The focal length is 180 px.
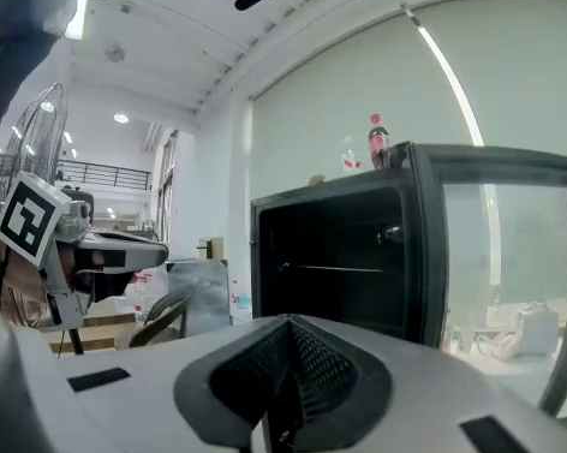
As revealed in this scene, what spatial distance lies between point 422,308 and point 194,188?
280.7cm

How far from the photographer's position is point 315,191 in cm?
35.4

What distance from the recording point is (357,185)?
0.969 feet

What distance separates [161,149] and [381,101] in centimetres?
762.8

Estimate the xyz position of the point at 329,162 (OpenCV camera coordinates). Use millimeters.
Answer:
(321, -448, 1207)

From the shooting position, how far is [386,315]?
49.5 cm

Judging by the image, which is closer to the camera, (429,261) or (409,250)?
(429,261)

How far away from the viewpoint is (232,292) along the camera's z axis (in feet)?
5.311

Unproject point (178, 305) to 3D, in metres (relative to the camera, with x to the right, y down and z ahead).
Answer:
(-0.548, 0.408, 0.822)

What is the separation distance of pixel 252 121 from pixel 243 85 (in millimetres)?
510

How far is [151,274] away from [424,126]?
8.535ft

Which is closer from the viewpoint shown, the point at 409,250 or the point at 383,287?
the point at 409,250

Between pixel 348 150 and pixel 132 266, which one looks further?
pixel 348 150

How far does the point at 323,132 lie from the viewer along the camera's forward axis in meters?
1.250

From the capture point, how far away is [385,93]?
919mm

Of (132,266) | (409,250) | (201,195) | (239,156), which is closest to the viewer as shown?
(132,266)

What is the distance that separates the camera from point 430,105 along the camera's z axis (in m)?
0.731

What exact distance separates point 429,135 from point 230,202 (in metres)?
1.644

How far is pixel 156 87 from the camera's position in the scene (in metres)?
1.911

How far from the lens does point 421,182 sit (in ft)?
0.595

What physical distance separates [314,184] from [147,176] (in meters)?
8.805

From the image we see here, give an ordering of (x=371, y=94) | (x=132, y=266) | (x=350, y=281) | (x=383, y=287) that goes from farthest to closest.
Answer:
(x=371, y=94) > (x=350, y=281) > (x=383, y=287) > (x=132, y=266)

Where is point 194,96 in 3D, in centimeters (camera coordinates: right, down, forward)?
(-138.8, -199.7, 230.2)
